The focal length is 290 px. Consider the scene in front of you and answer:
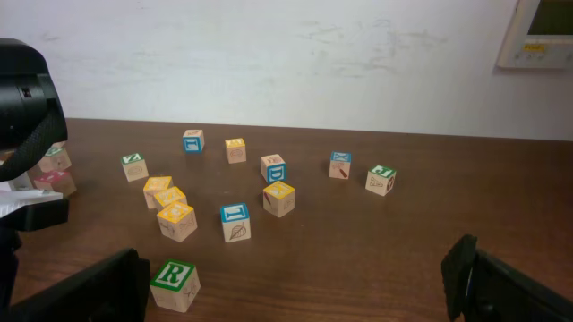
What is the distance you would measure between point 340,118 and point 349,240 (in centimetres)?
32.8

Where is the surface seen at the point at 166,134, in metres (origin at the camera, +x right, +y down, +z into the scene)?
(-0.240, -0.052, 0.590)

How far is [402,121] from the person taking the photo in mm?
598

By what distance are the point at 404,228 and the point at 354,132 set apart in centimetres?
28.7

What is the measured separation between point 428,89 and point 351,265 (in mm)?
415

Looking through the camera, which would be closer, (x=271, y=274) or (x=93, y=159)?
(x=271, y=274)

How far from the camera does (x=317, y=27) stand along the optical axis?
52.7 centimetres

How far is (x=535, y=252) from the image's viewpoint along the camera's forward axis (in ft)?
1.058

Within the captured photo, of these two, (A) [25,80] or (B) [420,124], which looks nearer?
(A) [25,80]

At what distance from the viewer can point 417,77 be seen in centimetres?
55.4

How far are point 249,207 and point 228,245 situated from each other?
7.1 cm

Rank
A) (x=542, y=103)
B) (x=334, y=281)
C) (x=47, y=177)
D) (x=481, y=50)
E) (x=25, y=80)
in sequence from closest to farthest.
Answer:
(x=25, y=80)
(x=334, y=281)
(x=47, y=177)
(x=481, y=50)
(x=542, y=103)

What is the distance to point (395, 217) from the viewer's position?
373 mm

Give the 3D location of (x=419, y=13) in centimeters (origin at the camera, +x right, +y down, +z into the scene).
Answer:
(23.7, -25.5, 50.3)

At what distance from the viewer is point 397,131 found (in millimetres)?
610

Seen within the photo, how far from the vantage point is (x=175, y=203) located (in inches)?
13.66

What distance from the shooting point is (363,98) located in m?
0.583

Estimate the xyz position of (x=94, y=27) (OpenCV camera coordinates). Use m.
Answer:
(-0.371, -0.260, 0.563)

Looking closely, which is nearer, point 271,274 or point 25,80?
point 25,80

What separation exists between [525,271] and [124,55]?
2.369ft

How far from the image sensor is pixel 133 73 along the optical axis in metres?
0.603

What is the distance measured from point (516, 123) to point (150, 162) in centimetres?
70.4

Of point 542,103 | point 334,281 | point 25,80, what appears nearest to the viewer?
point 25,80
